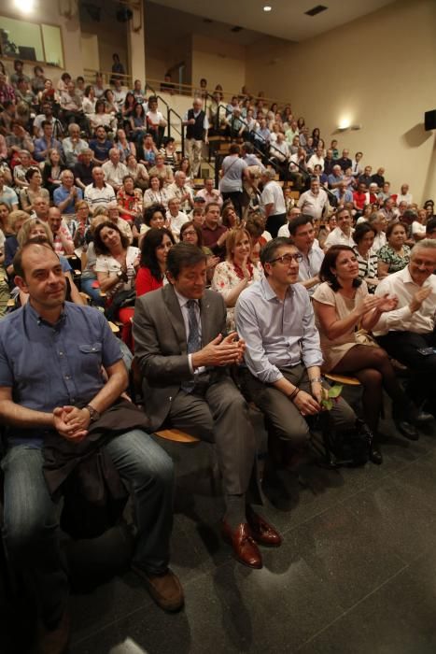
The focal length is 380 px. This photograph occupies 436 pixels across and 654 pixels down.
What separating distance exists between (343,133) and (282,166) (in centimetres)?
365

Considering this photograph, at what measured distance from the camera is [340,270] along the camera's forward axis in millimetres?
2287

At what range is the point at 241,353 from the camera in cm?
177

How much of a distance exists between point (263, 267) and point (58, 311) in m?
1.11

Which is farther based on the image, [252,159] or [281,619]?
[252,159]

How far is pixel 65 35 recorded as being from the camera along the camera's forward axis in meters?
10.0

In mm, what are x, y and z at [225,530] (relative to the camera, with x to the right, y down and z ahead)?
(33, 900, 1663)

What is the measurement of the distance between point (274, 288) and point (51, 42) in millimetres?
12034

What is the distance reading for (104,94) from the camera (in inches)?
363

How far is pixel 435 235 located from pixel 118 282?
132 inches

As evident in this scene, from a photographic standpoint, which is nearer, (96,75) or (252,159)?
(252,159)

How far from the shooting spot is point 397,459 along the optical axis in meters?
2.29

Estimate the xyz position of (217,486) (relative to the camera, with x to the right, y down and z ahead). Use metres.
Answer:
(-0.01, 0.87, 2.05)

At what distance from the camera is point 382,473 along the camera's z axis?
7.13 ft

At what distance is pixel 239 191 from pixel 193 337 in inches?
212

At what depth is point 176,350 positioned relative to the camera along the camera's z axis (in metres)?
1.80

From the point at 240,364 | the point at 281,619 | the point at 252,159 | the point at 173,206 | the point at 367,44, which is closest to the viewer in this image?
the point at 281,619

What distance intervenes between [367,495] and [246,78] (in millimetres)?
17707

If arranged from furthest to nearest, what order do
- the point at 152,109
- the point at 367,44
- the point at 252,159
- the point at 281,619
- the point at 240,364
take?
the point at 367,44
the point at 152,109
the point at 252,159
the point at 240,364
the point at 281,619

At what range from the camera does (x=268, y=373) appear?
1966 millimetres

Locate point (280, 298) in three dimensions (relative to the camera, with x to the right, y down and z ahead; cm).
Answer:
(35, -16, 208)

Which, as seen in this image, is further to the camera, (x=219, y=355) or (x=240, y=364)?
(x=240, y=364)

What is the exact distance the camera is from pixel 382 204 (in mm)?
9508
